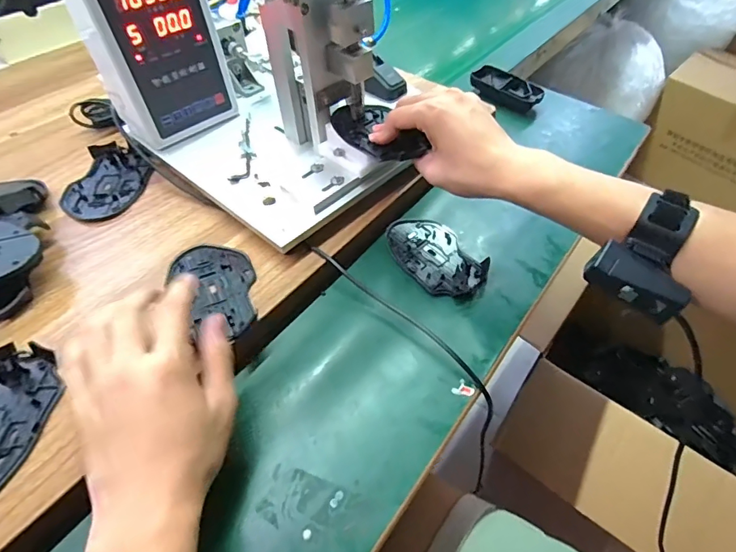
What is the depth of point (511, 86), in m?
0.664
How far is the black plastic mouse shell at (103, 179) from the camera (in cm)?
48.1
